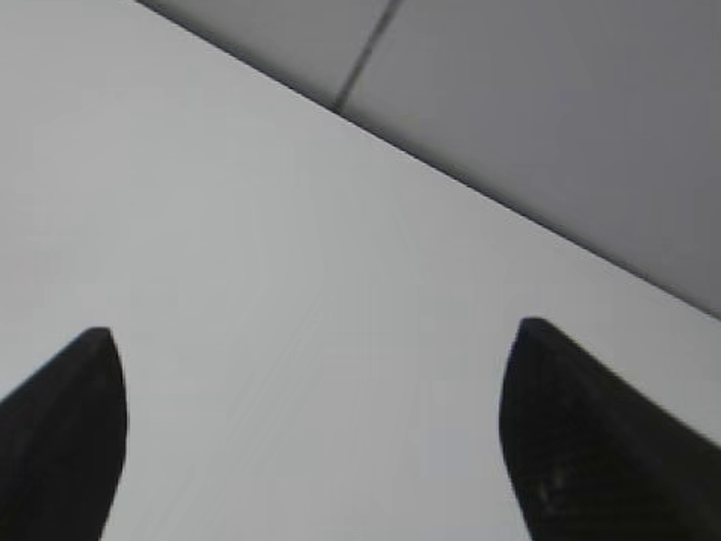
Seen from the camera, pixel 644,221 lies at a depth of 40 centimeters.
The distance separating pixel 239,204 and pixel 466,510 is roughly 17 centimeters.
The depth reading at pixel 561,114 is 37 centimeters.
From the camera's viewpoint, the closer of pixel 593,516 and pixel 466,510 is pixel 593,516.
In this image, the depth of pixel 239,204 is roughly 35 centimeters.
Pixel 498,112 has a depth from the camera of 38 centimeters.
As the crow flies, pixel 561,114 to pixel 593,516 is 30 centimeters.
